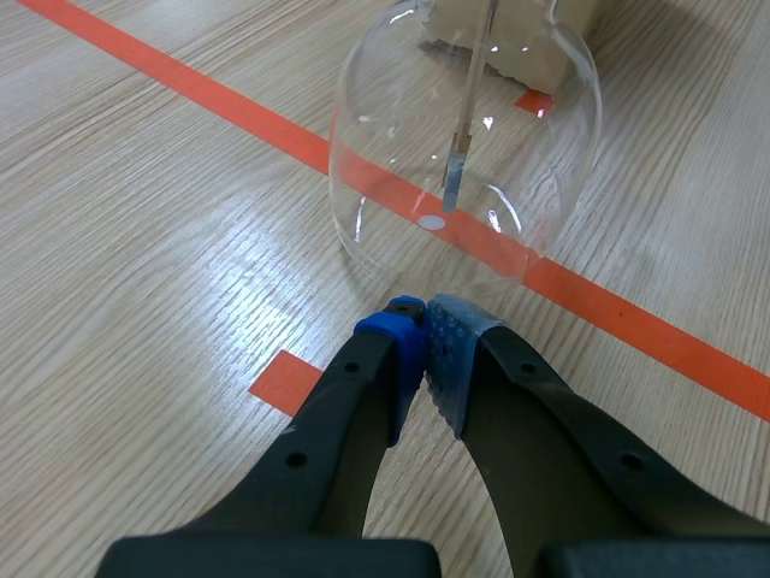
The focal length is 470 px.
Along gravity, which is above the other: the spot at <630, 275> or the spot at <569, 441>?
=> spot at <569, 441>
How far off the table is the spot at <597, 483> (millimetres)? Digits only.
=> 88
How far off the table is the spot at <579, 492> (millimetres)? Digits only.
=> 81
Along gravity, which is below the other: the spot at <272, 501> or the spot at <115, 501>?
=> spot at <115, 501>
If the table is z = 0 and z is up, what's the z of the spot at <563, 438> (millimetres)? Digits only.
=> 82
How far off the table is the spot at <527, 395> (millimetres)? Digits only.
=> 75
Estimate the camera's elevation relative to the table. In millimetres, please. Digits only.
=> 163
